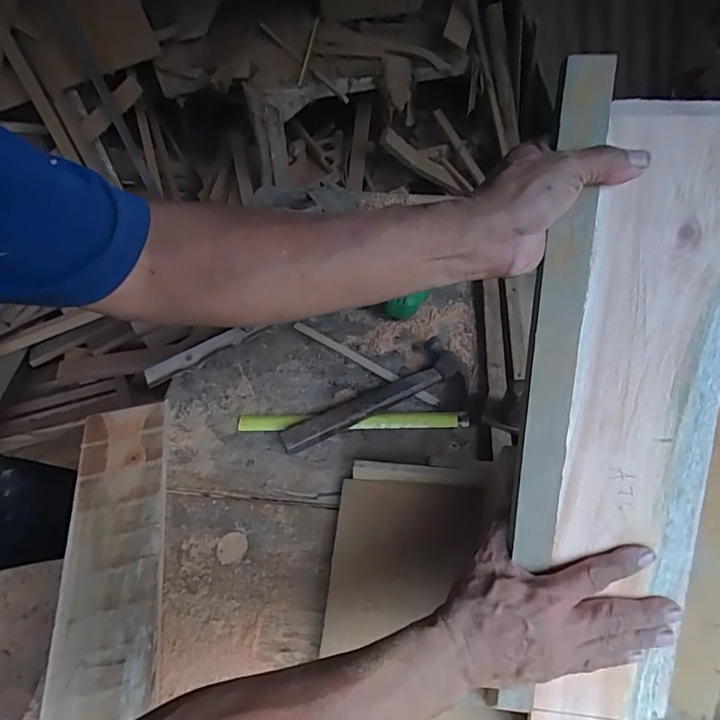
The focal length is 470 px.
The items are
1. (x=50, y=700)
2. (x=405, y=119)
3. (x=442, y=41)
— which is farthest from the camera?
(x=405, y=119)

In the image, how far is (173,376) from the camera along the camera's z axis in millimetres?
678

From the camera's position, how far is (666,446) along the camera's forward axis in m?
0.34

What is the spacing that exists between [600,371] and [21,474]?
0.80m

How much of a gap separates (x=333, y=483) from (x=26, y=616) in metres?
1.08

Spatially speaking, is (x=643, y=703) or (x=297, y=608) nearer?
(x=643, y=703)

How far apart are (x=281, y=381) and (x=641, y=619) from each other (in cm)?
48.4

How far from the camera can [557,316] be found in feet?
1.09

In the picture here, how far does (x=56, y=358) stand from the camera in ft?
4.69

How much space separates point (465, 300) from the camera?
747 mm

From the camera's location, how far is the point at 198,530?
0.54 m

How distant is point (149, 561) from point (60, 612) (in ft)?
0.32

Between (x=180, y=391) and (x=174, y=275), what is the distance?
38.9cm

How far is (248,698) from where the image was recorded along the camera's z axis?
0.28 metres

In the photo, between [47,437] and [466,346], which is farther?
[47,437]

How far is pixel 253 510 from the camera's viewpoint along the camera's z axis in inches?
21.93

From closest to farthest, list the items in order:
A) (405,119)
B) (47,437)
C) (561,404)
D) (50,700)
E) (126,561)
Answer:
1. (561,404)
2. (50,700)
3. (126,561)
4. (47,437)
5. (405,119)

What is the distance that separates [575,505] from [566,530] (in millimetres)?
21

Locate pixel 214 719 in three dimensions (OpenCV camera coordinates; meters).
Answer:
(-0.082, 0.202, 0.266)

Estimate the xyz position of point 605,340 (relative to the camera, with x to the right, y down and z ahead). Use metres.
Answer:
(0.173, -0.014, 0.333)

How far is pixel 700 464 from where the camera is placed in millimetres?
340

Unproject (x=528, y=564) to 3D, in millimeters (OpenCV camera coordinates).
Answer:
(130, 157, 364)
